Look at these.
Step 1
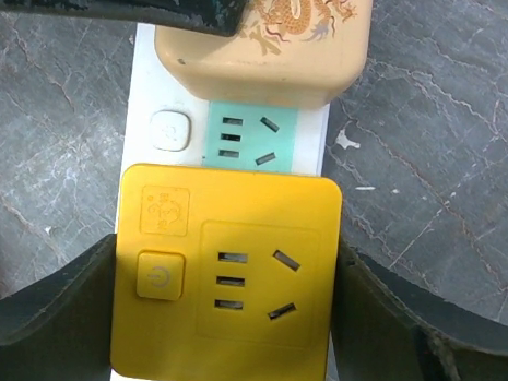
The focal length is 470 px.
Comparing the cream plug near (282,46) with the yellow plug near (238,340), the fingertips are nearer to the yellow plug.
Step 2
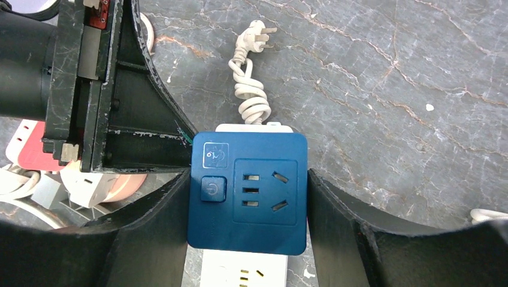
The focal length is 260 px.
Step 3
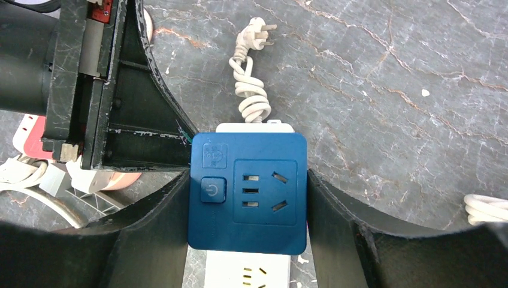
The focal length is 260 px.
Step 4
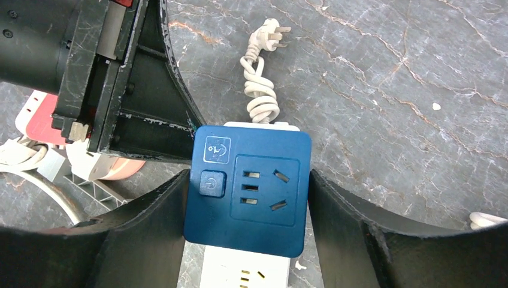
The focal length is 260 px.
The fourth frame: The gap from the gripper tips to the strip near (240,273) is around 5 inches.
